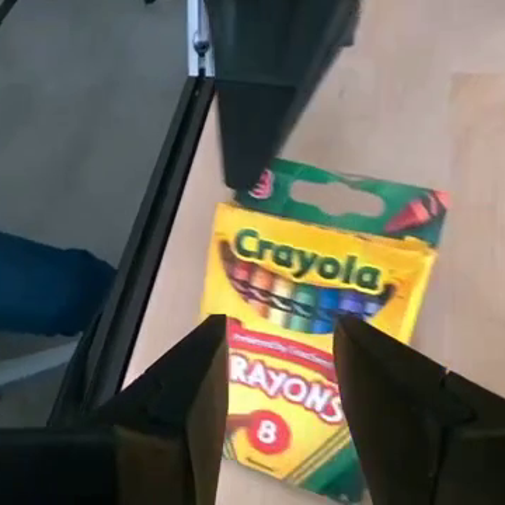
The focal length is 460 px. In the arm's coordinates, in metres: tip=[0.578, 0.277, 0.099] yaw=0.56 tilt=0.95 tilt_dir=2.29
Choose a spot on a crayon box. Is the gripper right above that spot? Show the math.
Crayon box: pixel (319, 330)
Spot straight below the gripper: (310, 389)
Offset right in the picture: about 0.005 m
Offset up in the picture: about 0.014 m
Picture right, in the arm's axes = (cos(yaw), sin(yaw)) = (cos(0.56), sin(0.56)) = (0.847, 0.531)
Picture up, in the arm's axes = (-sin(yaw), cos(yaw)) = (-0.531, 0.847)
Move = offset right * picture right + offset up * picture up = 0.005 * (0.847, 0.531) + 0.014 * (-0.531, 0.847) = (-0.003, 0.015) m
Target = tip + move = (0.578, 0.277) + (-0.003, 0.015) = (0.575, 0.292) m
Length of the move = sqrt((-0.003)^2 + 0.015^2) = 0.015 m
Lined up (within 0.02 m)? 0.015 < 0.02, so yes
